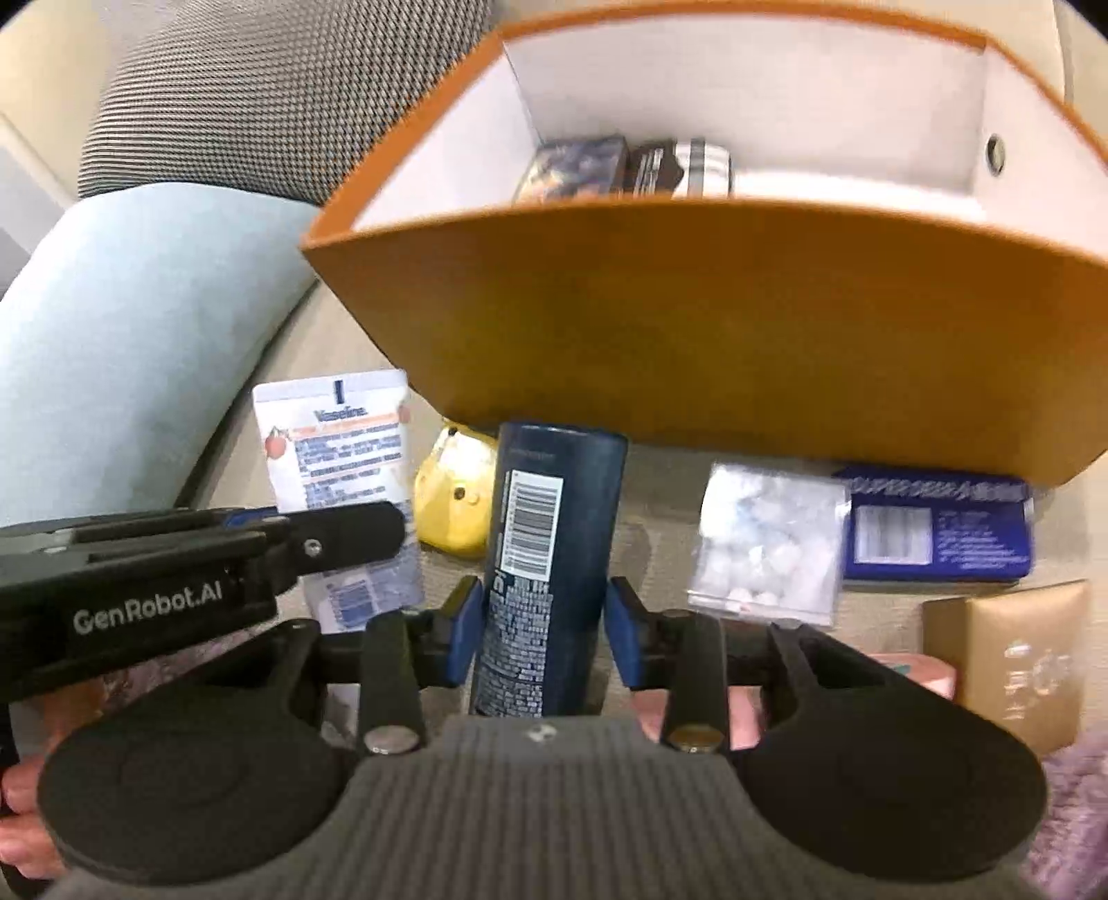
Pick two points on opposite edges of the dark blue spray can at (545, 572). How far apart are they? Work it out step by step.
Real size ≈ 3.0 cm
Edge pixels: (486, 566), (606, 579)
Size in the image = √((606 - 486)² + (579 - 566)²) = 121 px
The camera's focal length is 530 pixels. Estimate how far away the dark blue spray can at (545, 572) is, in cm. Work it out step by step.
Distance = focal length · real size / size in the image = 530 · 3.0 / 121 = 13.1 cm
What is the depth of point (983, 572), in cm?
13.4
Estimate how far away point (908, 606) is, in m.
0.15
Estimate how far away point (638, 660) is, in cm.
9.4
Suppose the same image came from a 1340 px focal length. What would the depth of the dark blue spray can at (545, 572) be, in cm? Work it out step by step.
Distance = focal length · real size / size in the image = 1340 · 3.0 / 121 = 33.2 cm
